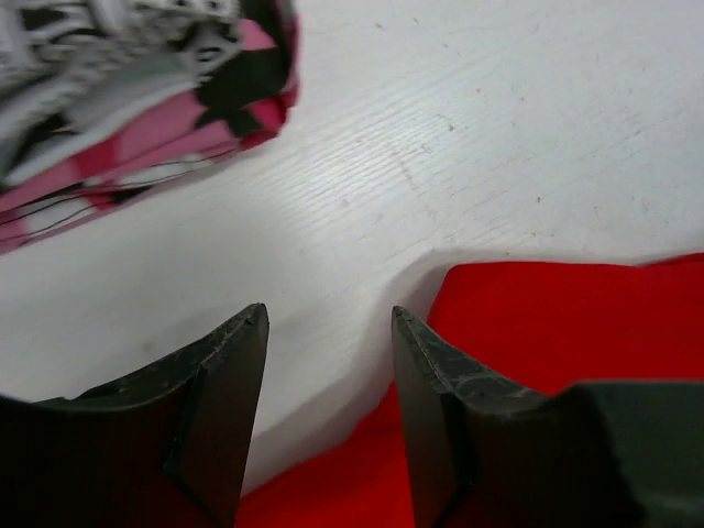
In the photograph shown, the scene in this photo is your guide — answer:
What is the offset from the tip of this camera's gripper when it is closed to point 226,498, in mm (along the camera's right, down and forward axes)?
(-23, 38, -48)

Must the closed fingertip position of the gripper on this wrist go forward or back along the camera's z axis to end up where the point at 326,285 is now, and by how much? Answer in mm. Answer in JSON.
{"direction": "forward", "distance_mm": 66}

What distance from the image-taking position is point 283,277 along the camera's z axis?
0.693 ft

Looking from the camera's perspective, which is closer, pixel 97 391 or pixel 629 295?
pixel 97 391

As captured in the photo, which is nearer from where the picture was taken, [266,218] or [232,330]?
[232,330]

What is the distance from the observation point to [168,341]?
0.204 meters

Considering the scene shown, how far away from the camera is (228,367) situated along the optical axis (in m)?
0.103

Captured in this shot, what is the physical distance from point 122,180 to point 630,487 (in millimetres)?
172

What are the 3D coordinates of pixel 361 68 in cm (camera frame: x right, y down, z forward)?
(0.9, -9.7, 20.9)

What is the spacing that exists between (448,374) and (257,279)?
13.9 cm

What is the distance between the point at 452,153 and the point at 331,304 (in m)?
0.099

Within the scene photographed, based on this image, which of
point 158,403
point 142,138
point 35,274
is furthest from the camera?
point 35,274

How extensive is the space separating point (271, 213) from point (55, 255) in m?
0.098

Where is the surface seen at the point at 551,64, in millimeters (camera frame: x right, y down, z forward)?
(111, -108, 227)

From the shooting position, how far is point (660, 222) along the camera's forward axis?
24.9cm

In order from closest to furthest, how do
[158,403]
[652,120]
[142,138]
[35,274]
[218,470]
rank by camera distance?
1. [158,403]
2. [218,470]
3. [142,138]
4. [35,274]
5. [652,120]

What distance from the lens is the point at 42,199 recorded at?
0.522 feet

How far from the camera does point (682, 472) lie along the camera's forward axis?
30 millimetres

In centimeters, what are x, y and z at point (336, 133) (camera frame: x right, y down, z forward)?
(-0.4, -6.5, 21.0)

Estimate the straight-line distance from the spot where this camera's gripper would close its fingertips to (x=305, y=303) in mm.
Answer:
66

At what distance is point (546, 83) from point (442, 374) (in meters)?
0.205

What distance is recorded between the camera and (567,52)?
0.228 m

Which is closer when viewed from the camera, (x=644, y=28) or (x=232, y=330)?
(x=232, y=330)

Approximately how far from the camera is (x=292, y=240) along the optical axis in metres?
0.210

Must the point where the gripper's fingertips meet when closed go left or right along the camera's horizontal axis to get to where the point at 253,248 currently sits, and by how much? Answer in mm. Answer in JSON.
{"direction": "left", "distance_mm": 38}

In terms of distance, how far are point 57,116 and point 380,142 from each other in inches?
5.34

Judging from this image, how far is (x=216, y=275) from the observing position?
20.5cm
